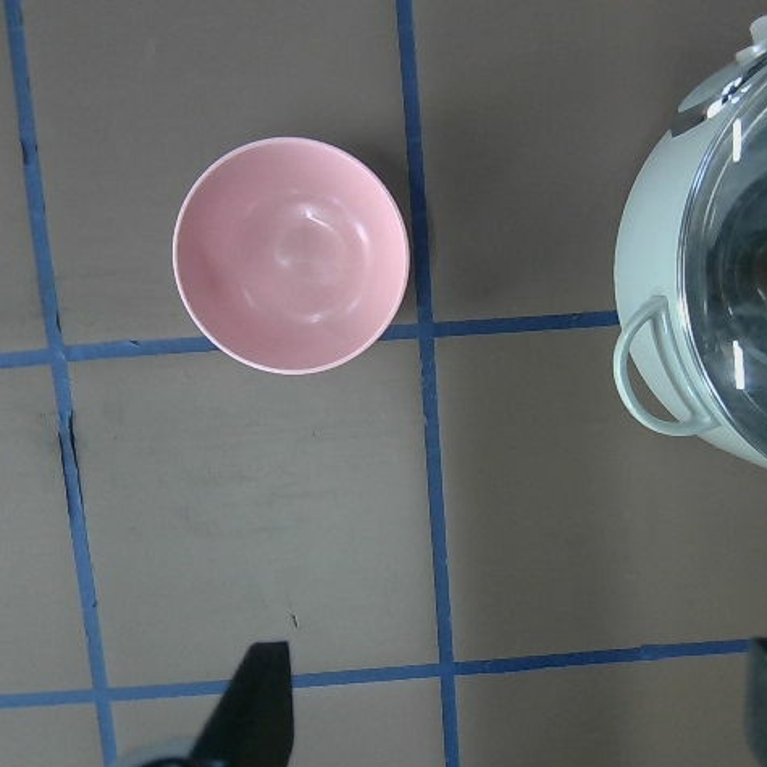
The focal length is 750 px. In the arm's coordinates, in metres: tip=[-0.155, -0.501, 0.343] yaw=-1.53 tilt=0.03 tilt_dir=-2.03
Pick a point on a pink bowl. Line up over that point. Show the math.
Pink bowl: pixel (288, 241)
Going straight down, the gripper lands at: (460, 414)
Offset right in the image ≈ -0.108 m
Offset up in the image ≈ 0.112 m
Image right, in the arm's axes = (cos(yaw), sin(yaw)) = (cos(-1.53), sin(-1.53)) = (0.041, -0.999)
Image up, in the arm's axes = (-sin(yaw), cos(yaw)) = (0.999, 0.041)
Move = offset right · image right + offset up · image up = -0.108 · (0.041, -0.999) + 0.112 · (0.999, 0.041) = (0.107, 0.112) m
Target = tip + move = (-0.155, -0.501) + (0.107, 0.112) = (-0.048, -0.389) m
Length of the move = √(0.107² + 0.112²) = 0.155 m
Already lined up (within 0.02 m)? 0.155 ≥ 0.02, so no
